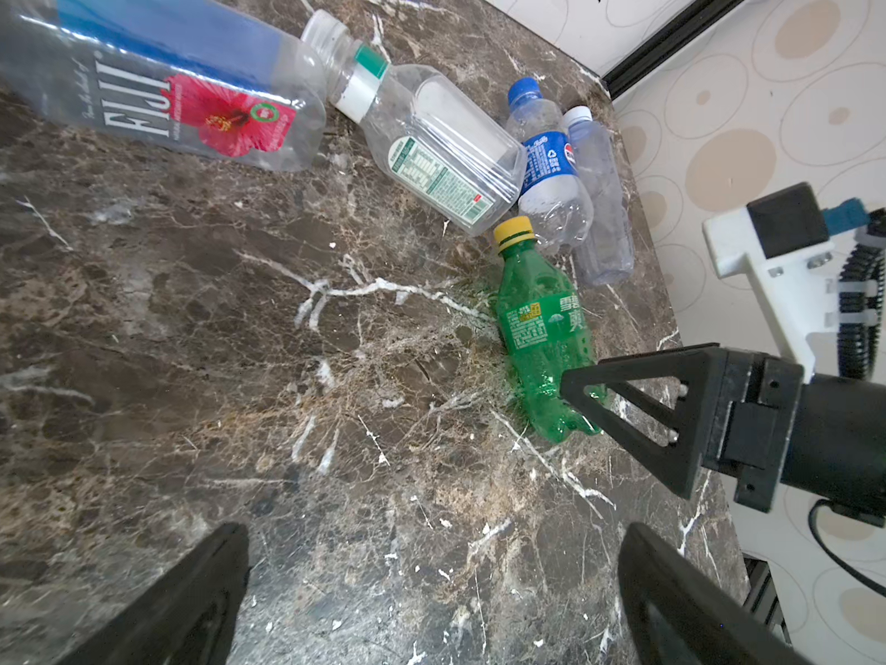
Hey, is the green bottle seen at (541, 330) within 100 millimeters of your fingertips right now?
No
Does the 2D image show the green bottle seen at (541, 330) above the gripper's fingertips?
Yes
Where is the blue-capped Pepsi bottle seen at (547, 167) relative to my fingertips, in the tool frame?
Right: 104 millimeters, up: 63 millimeters, forward: 288 millimeters
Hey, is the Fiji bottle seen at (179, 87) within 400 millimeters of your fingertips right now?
Yes
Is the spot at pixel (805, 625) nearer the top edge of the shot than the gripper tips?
No
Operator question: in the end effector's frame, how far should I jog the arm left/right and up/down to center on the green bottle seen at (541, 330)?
Right: 84 millimeters, down: 34 millimeters
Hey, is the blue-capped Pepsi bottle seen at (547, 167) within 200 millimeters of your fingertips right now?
No
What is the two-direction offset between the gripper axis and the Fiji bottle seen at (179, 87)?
Left: 104 millimeters, up: 104 millimeters
